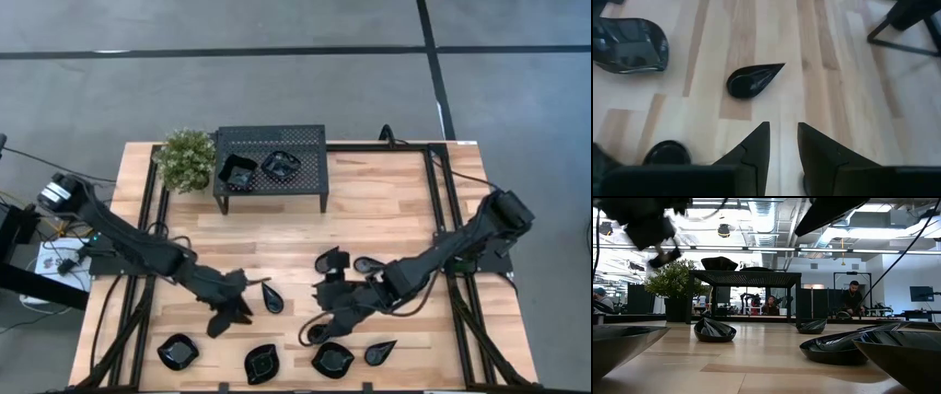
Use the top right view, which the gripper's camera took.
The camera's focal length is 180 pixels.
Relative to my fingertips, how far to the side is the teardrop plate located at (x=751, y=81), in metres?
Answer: 0.035 m left
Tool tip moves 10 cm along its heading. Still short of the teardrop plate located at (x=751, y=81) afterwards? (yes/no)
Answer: yes
